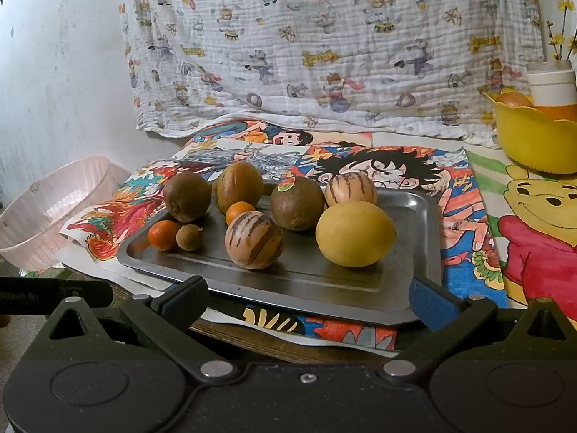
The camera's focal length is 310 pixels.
Q1. Which direction, right or left in the image, do you nudge the striped round fruit near (255, 240) to move it nearer the yellow lemon?
(1) left (2) right
A1. 2

Q2. If the tiny brown fruit near (189, 236) is nudged a bit to the right in the camera view, does the horizontal gap between it and the stickered brown kiwi shrink?
(1) yes (2) no
A2. 1

Q3. Which side of the tiny brown fruit near (189, 236) needs a block so the stickered brown kiwi can't slide sideways into it, right or left, from the camera's view?
(1) left (2) right
A3. 2

Q4. From the camera's view, is it untrue that the striped round fruit near (255, 240) is not to the right of the yellow lemon?
(1) yes (2) no
A4. 2

Q5. In a largest-first ranking, would it be wrong to place the stickered brown kiwi ahead of the tiny brown fruit near (189, 236)?
(1) no (2) yes
A5. 1

